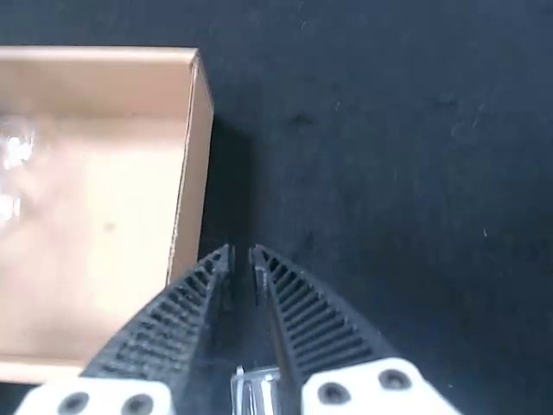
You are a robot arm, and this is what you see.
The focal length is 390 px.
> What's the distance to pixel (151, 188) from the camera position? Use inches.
8.9 in
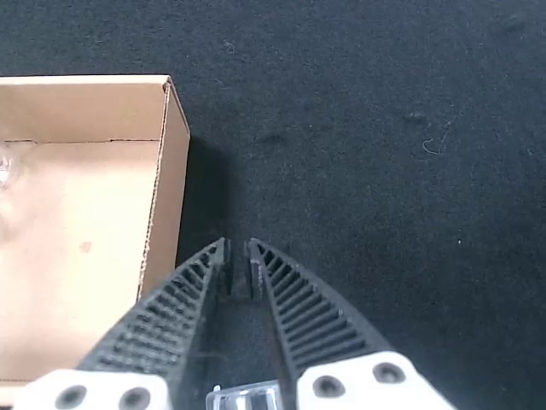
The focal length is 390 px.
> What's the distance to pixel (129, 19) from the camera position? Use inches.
11.6 in
